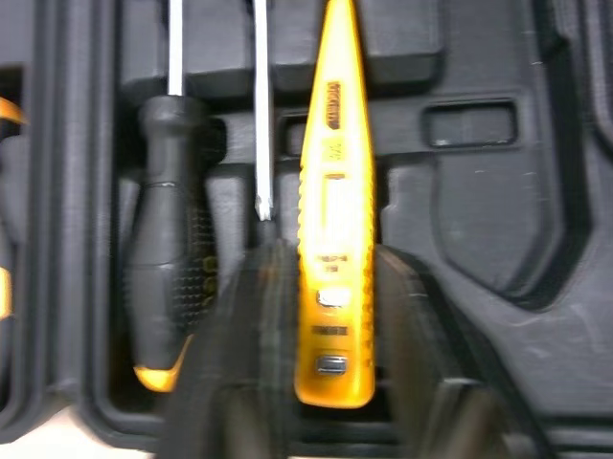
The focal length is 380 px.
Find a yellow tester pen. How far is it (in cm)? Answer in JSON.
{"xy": [335, 370], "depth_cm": 9.0}
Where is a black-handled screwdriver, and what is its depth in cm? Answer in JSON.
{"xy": [170, 270], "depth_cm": 9.9}
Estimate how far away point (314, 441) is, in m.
0.09
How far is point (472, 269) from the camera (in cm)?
10.5
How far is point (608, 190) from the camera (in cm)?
9.3
